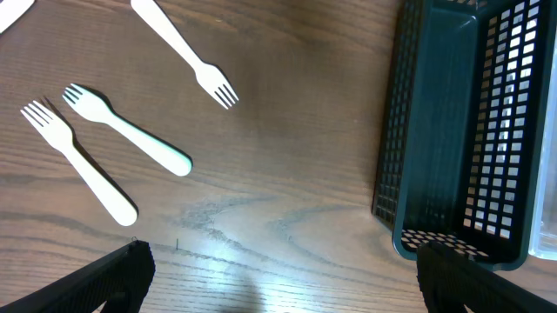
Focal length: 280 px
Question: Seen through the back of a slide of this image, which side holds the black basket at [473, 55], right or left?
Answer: left

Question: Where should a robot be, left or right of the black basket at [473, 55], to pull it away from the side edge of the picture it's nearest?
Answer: left

